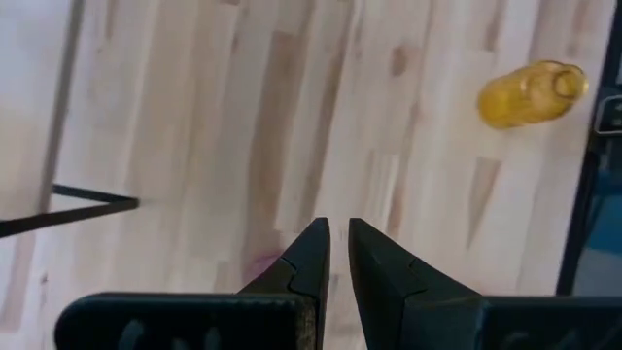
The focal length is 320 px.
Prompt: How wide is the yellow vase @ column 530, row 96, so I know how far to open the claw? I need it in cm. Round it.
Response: 6 cm

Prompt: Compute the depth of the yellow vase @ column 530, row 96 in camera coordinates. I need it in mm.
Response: 301 mm

